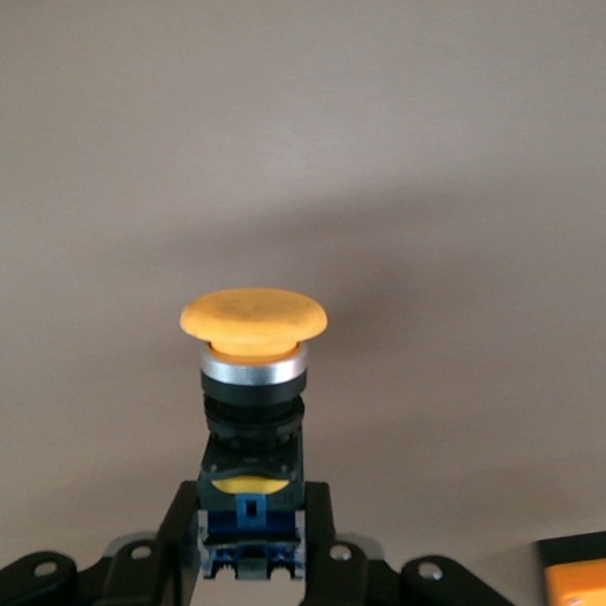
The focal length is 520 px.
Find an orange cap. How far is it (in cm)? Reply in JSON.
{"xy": [255, 317], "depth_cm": 13.8}
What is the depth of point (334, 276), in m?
0.408
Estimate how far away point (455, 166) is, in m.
0.380
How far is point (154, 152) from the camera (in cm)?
39.3
